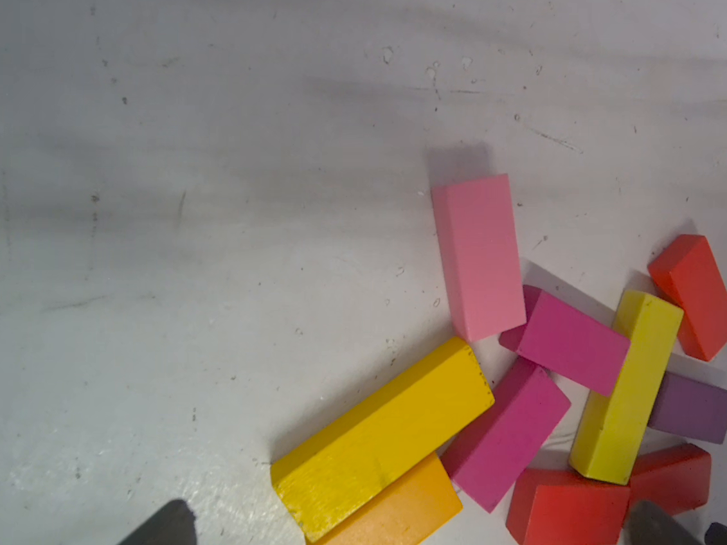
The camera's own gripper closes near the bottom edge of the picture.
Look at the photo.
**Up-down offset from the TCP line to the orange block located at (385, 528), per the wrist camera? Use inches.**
2.8 down

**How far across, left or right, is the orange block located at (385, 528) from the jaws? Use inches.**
0.5 to the left

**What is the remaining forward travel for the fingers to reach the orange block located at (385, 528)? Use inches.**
2.0

